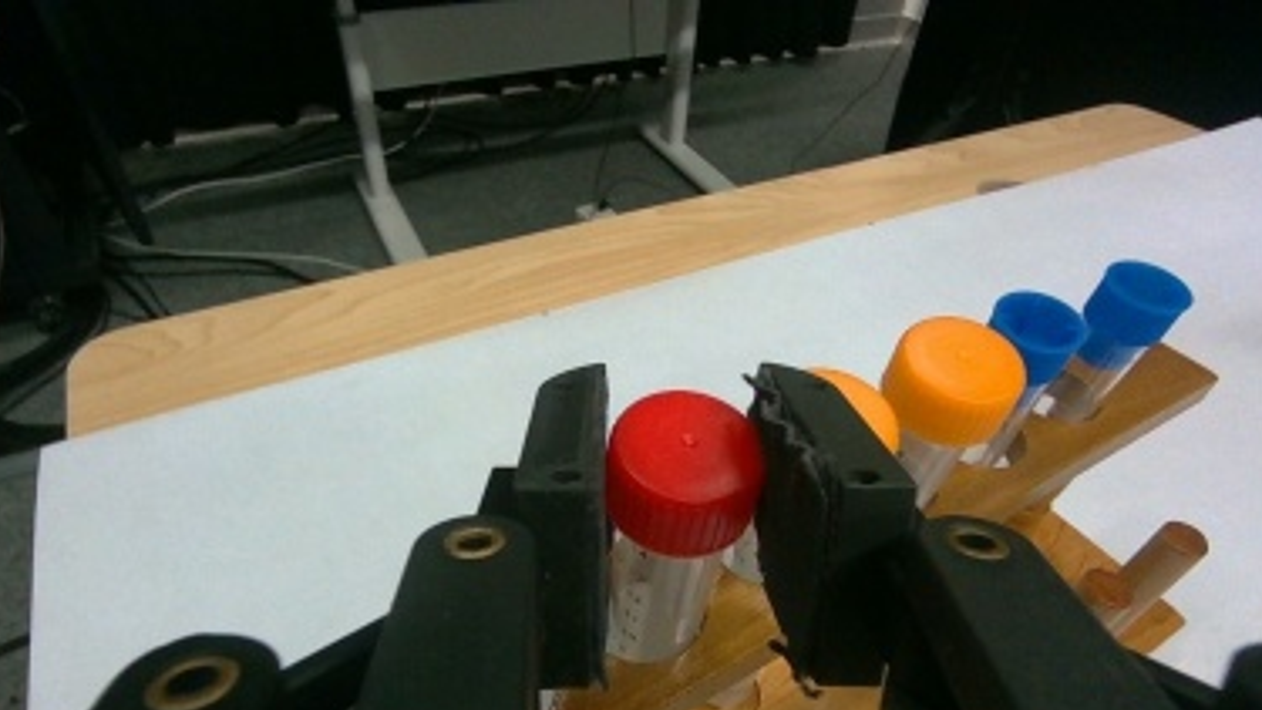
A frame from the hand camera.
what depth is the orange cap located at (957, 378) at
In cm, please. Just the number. 11.7
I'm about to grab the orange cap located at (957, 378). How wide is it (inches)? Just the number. 0.8
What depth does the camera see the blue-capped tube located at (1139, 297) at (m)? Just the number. 0.145
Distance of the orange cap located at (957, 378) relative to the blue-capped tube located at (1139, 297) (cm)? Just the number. 6.1
